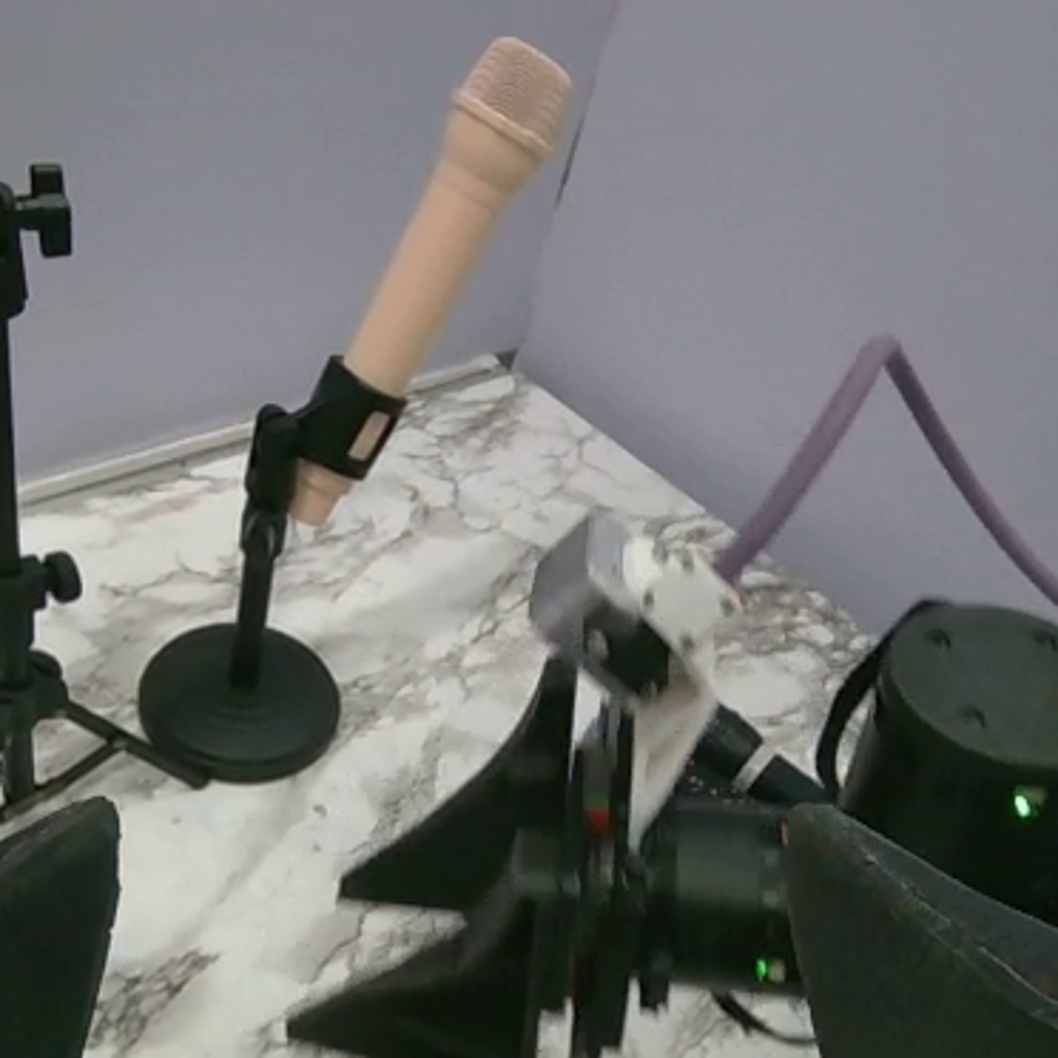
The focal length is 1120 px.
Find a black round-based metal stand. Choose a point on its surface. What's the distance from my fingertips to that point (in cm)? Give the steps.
Where the fingertips would meet: pixel (450, 829), depth: about 14.9 cm
Black round-based metal stand: pixel (268, 729), depth: about 61.0 cm
Forward = object depth - fingertip depth = 61.0 - 14.9 = 46.1 cm
Right of the fingertips: about -12.0 cm
Down from the fingertips: about 0.4 cm
Straight-line distance = sqrt(forward^2 + right^2 + down^2) = sqrt(46.1^2 + (-12.0)^2 + 0.4^2) = 47.6 cm
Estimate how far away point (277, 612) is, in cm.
70.0
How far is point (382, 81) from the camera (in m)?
0.731
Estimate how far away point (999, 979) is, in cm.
8.7
